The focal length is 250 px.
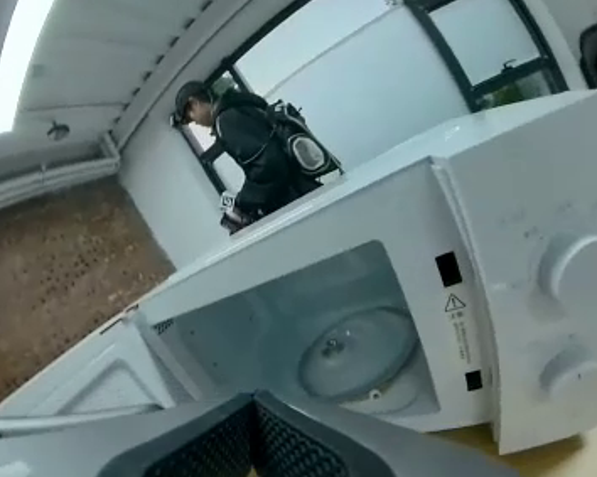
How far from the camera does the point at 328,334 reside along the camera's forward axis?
39.5 cm

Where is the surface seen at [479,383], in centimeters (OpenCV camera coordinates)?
(14.6, 10.6, 16.3)

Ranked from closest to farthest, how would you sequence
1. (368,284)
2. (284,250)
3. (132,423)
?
1. (132,423)
2. (284,250)
3. (368,284)

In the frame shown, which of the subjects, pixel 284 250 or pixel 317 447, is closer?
pixel 317 447

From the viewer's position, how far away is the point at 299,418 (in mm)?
75

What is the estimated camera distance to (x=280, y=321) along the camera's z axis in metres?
0.494

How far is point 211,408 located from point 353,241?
0.121 m

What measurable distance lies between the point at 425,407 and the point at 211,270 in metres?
0.229

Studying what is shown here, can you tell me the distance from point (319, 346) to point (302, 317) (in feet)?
0.360

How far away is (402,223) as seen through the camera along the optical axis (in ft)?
0.480

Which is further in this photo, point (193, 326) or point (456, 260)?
point (193, 326)

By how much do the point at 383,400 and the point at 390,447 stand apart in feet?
0.674

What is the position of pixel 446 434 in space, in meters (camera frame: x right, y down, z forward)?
(0.148, 0.178, 0.188)

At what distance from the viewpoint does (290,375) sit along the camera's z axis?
34.2cm

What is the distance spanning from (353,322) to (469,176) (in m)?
0.332

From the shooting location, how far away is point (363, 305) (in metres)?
0.419

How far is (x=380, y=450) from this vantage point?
5.8cm

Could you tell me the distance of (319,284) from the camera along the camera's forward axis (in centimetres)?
48.3

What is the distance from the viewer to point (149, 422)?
60 millimetres

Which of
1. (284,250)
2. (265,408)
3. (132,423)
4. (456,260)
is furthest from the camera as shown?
(284,250)

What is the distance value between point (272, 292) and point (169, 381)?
282mm

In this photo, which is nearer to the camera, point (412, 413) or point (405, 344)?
point (412, 413)

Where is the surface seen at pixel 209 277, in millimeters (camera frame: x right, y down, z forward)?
(-75, 32, 205)
